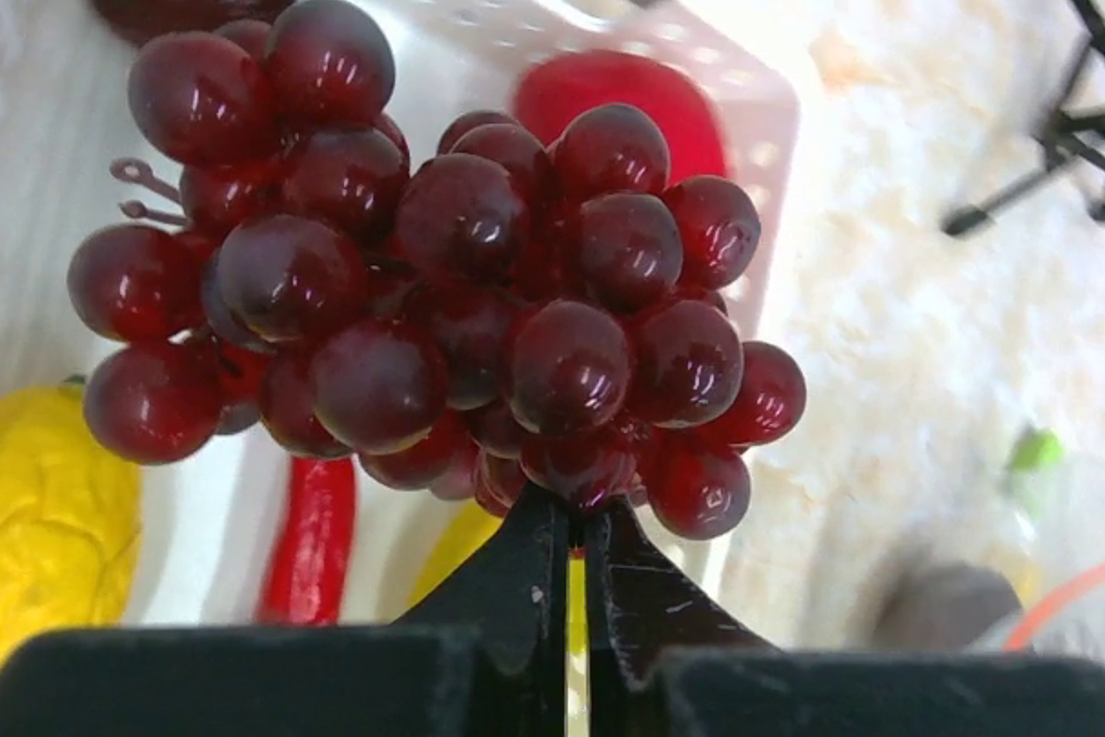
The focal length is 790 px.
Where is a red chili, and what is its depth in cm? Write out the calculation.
Location: (308, 570)
Edge pixels: (278, 535), (350, 549)
Size in pixels = √((350 - 278)² + (549 - 535)²) = 73 px
Real size ≈ 2.0 cm
Distance from the camera = focal length × real size / size in pixels = 790 × 2.0 / 73 = 21.6 cm
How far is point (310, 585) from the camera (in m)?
0.223
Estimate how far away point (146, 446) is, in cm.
11.8
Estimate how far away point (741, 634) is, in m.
0.078
